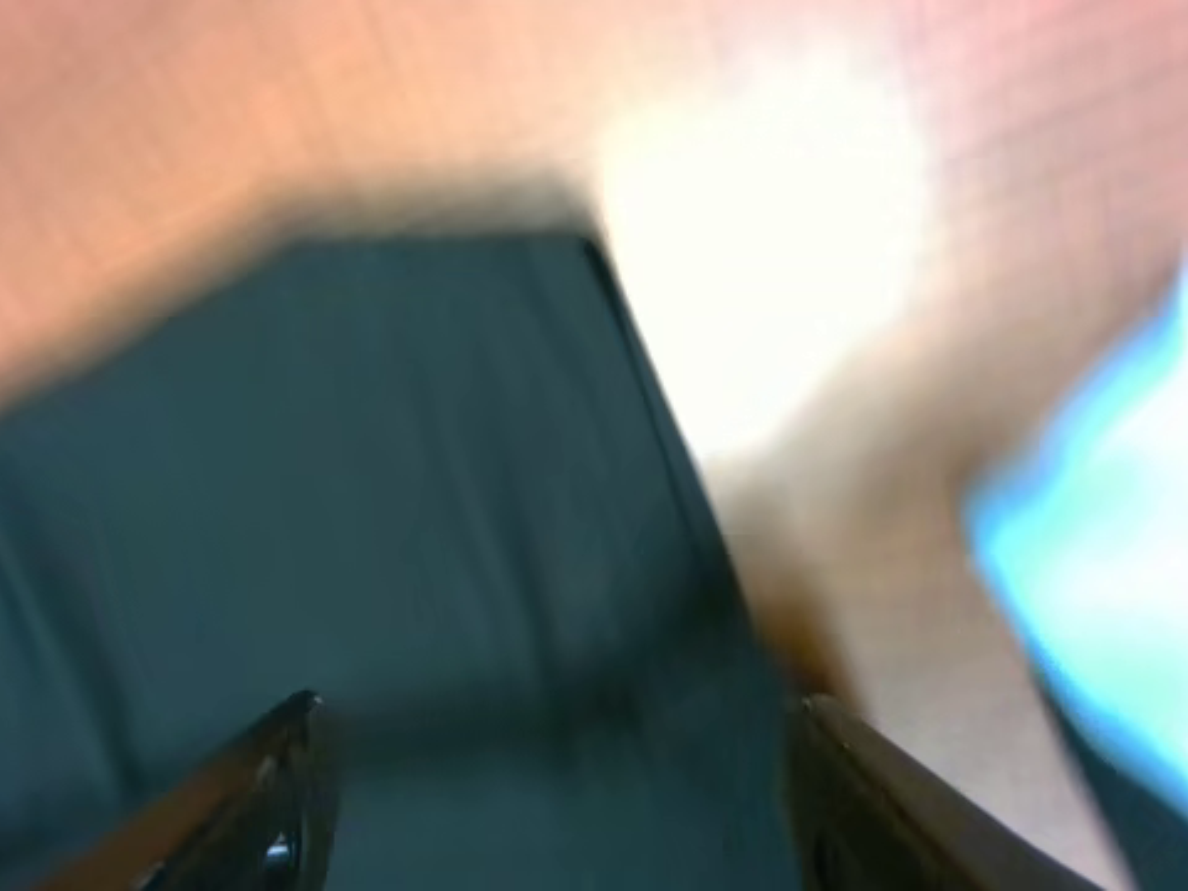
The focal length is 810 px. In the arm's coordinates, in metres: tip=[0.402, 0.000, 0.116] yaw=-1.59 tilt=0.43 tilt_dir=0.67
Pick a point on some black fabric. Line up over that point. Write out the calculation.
Black fabric: at (347, 498)
Spot straight below the gripper: (692, 530)
Error right in the image ≈ -0.104 m
Error up in the image ≈ 0.003 m
Image right, in the arm's axes = (cos(yaw), sin(yaw)) = (cos(-1.59), sin(-1.59)) = (-0.019, -1.000)
Image up, in the arm's axes = (-sin(yaw), cos(yaw)) = (1.000, -0.019)
Move = error right · image right + error up · image up = -0.104 · (-0.019, -1.000) + 0.003 · (1.000, -0.019) = (0.005, 0.104) m
New position = tip + move = (0.402, 0.000) + (0.005, 0.104) = (0.407, 0.104) m
Length of the move = √(0.005² + 0.104²) = 0.104 m
Lined up to begin with (within 0.02 m)? 0.104 ≥ 0.02, so no
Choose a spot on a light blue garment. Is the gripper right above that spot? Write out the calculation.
Light blue garment: at (1166, 520)
Spot straight below the gripper: (692, 530)
Error right in the image ≈ 0.104 m
Error up in the image ≈ 0.011 m
Image right, in the arm's axes = (cos(yaw), sin(yaw)) = (cos(-1.59), sin(-1.59)) = (-0.019, -1.000)
Image up, in the arm's axes = (-sin(yaw), cos(yaw)) = (1.000, -0.019)
Move = error right · image right + error up · image up = 0.104 · (-0.019, -1.000) + 0.011 · (1.000, -0.019) = (0.009, -0.104) m
New position = tip + move = (0.402, 0.000) + (0.009, -0.104) = (0.411, -0.104) m
Length of the move = √(0.009² + (-0.104)²) = 0.104 m
Lined up (within 0.02 m)? 0.104 ≥ 0.02, so no
